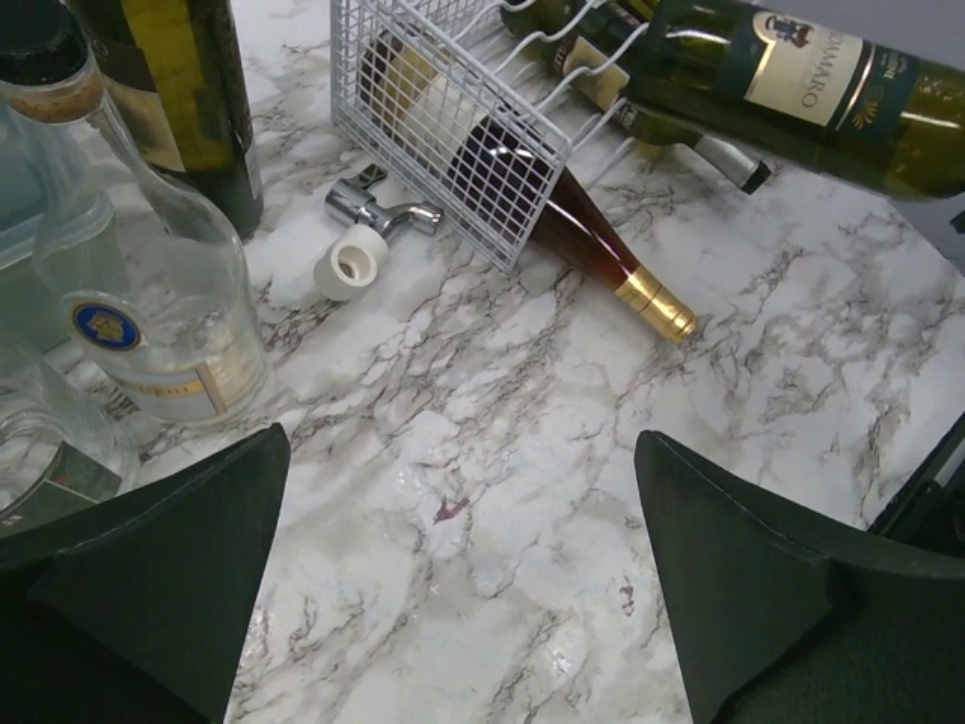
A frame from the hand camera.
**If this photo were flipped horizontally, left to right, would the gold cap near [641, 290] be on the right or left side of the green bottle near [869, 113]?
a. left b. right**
b.

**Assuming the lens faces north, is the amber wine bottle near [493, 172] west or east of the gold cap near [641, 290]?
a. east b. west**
b.

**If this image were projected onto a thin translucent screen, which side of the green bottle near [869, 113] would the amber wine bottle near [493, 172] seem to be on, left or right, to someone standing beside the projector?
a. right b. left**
b.

